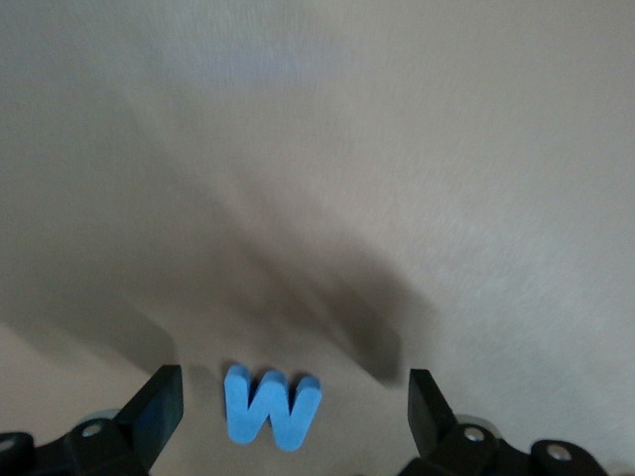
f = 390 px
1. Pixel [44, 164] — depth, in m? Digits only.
0.135
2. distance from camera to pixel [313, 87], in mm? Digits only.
129
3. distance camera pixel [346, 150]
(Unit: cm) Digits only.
13.5
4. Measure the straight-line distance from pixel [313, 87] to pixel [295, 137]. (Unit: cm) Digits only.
1.7
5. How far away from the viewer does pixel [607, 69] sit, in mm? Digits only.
128
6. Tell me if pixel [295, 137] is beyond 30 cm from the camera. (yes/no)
no
